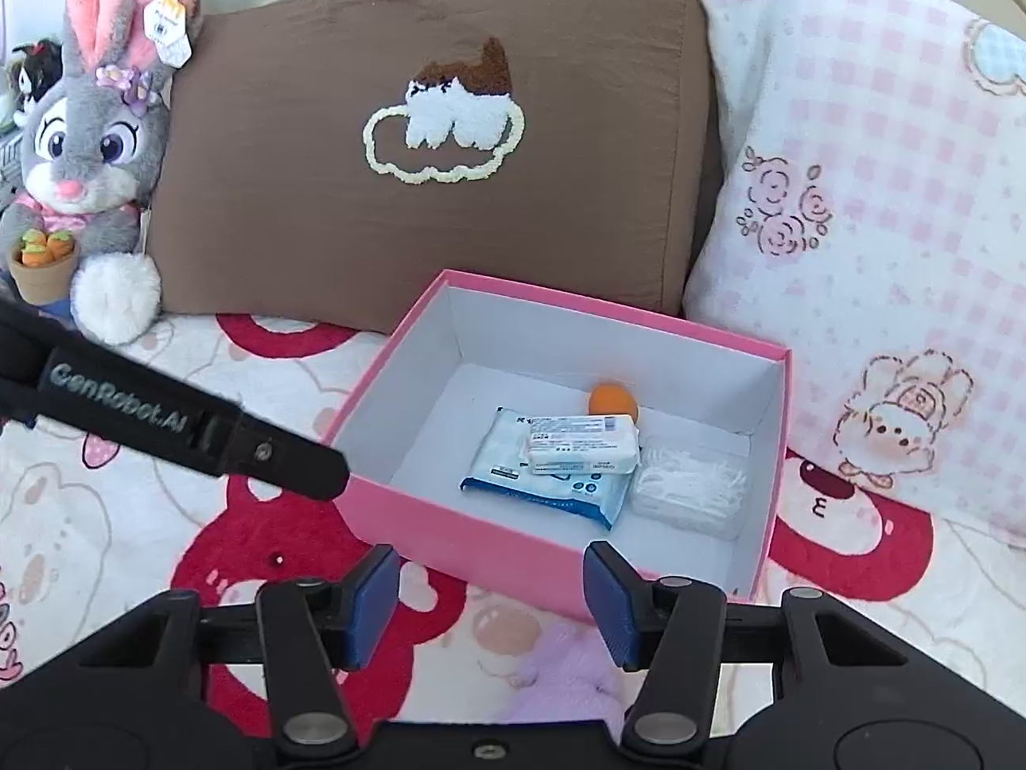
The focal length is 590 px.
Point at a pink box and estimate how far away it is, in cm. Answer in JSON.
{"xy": [479, 344], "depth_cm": 52.8}
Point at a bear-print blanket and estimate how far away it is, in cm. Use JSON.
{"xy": [86, 527], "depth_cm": 46.6}
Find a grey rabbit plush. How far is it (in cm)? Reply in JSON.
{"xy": [95, 140], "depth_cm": 50.3}
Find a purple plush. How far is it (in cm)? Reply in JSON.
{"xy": [567, 678], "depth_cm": 34.2}
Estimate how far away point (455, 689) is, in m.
0.373
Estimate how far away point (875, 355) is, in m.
0.364
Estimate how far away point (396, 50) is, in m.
0.430
